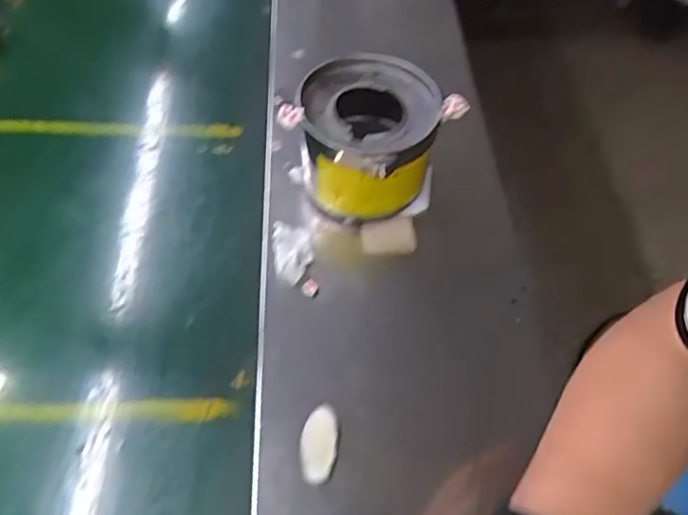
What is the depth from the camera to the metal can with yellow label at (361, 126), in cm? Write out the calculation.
Edge pixels: (367, 52), (367, 221)
Real size across the line of sight ≈ 17.5 cm
Size in pixels = 221 − 52 = 169 px
Focal length ≈ 580 px
Distance = focal length × real size / size in pixels = 580 × 17.5 / 169 = 60.1 cm
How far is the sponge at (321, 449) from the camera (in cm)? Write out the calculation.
Edge pixels: (322, 404), (314, 485)
Real size across the line of sight ≈ 6.7 cm
Size in pixels = √((322 − 314)² + (485 − 404)²) = 81 px
Distance = focal length × real size / size in pixels = 580 × 6.7 / 81 = 48.0 cm
